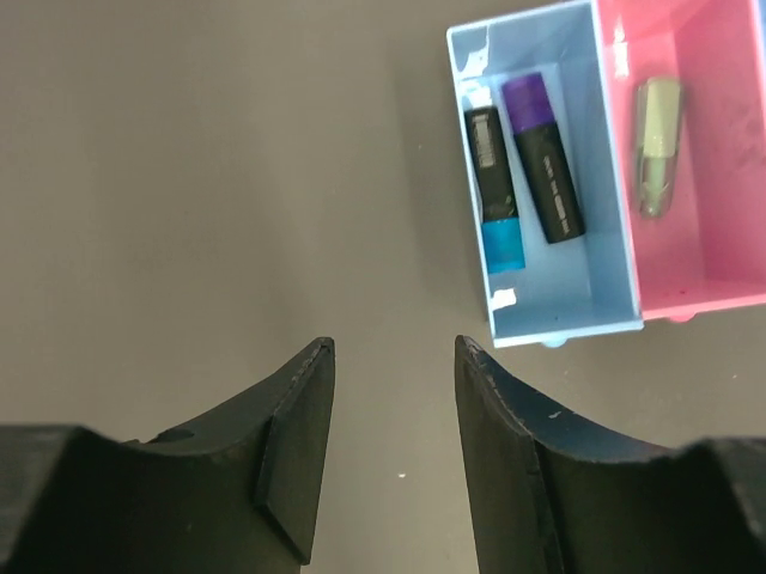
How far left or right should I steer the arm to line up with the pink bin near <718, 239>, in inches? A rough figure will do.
right: 8 in
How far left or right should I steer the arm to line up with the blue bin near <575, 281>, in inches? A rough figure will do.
right: 5 in
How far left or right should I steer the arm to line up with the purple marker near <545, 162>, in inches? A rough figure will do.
right: 4 in
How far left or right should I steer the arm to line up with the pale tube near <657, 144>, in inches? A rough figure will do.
right: 6 in
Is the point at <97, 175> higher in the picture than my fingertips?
yes
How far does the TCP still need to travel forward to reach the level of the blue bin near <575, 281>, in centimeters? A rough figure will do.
12 cm
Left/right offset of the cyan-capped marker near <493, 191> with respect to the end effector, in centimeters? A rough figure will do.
right: 6 cm
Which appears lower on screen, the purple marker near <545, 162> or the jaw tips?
the jaw tips
